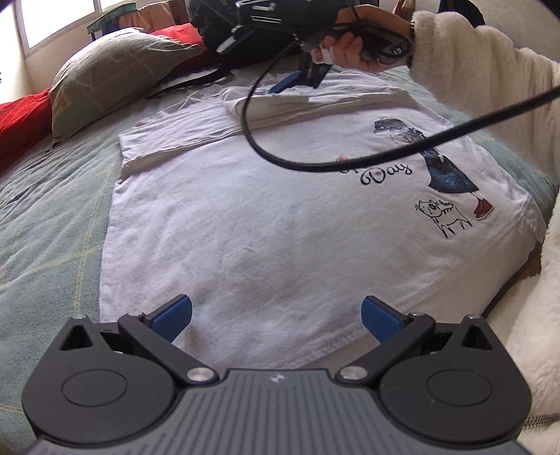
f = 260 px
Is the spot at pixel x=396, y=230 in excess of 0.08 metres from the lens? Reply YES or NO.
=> YES
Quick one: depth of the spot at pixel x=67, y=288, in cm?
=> 16.7 centimetres
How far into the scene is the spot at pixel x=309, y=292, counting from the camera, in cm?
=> 16.2 centimetres
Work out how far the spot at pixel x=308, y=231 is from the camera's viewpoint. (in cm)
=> 19.2 centimetres
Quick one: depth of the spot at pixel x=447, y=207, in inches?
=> 8.0 inches
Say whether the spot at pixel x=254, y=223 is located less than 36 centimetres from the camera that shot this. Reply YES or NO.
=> YES
